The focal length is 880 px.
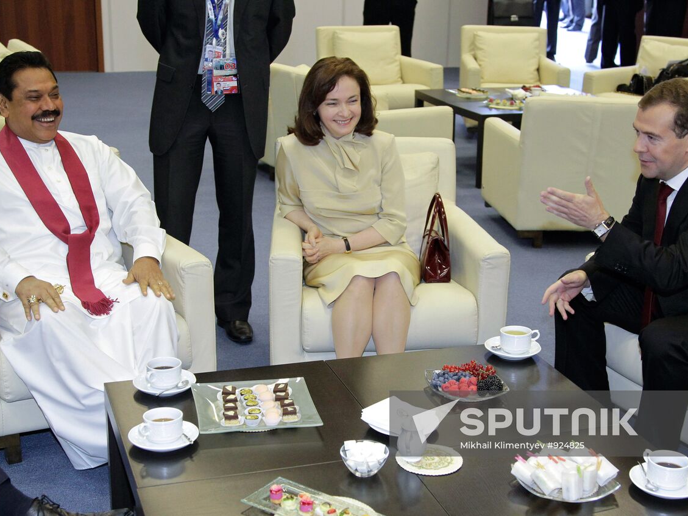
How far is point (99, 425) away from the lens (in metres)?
2.82

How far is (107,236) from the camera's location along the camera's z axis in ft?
10.7

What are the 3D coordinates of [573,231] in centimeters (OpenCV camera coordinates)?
(146, -17, 558)

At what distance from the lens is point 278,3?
149 inches

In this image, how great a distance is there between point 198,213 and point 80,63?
20.4ft

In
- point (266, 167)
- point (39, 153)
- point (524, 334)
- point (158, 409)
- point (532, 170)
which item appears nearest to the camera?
point (158, 409)

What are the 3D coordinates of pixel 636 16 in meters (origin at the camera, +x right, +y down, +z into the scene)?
(3.70, -3.05, 11.06)

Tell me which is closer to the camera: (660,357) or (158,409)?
(158,409)

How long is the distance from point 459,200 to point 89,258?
3.55 metres

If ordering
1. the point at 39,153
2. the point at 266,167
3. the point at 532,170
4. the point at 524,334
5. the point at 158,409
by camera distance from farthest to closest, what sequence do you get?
the point at 266,167
the point at 532,170
the point at 39,153
the point at 524,334
the point at 158,409

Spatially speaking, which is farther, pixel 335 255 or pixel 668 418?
pixel 335 255

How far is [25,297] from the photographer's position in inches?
109

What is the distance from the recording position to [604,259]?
2789 mm

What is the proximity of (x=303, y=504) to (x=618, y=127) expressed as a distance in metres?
3.75

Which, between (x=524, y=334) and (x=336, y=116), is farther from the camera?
(x=336, y=116)

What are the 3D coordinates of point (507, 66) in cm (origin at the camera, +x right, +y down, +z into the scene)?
(149, -175, 801)

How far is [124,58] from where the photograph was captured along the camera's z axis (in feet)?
36.3

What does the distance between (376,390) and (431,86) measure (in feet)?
18.4

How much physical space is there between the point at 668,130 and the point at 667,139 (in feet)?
0.09

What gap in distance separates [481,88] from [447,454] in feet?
18.5

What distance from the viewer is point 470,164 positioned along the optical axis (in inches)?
284

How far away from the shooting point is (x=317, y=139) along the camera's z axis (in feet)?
11.3

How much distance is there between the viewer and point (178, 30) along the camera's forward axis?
365 centimetres
